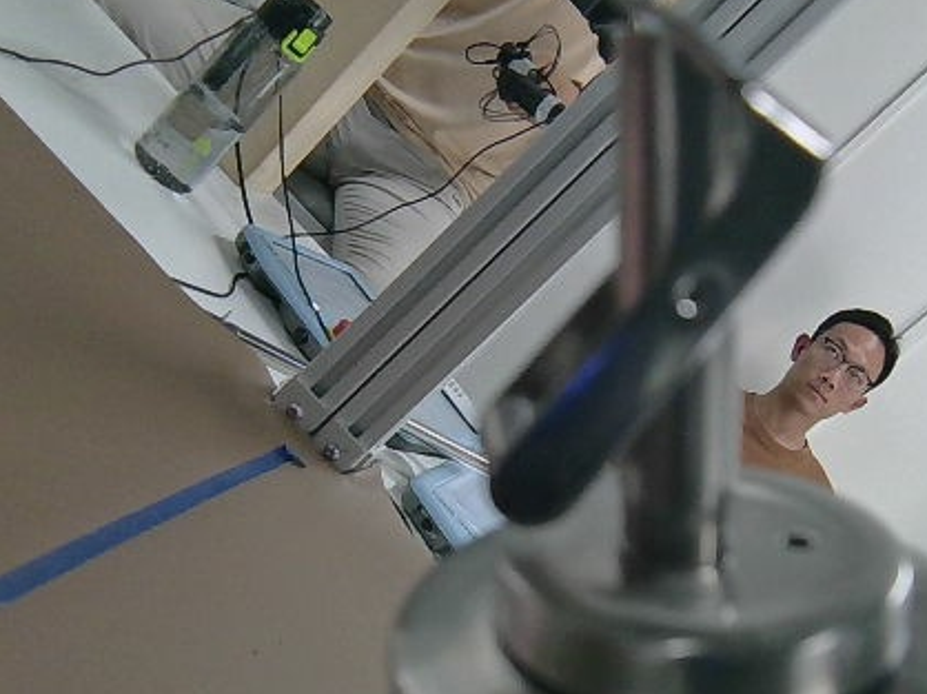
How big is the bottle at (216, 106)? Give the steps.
True size ≈ 23.4 cm
Opposite edges: (155, 175), (311, 0)
Apparent size = √((311 - 155)² + (175 - 0)²) = 234 px
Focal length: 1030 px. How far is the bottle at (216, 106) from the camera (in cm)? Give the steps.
Depth = focal length × true size / apparent size = 1030 × 23.4 / 234 = 103.0 cm
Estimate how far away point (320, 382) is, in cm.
60.2
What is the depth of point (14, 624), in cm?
34.7
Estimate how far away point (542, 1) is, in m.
1.58
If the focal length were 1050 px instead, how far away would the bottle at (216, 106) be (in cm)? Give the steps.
Depth = focal length × true size / apparent size = 1050 × 23.4 / 234 = 105.0 cm
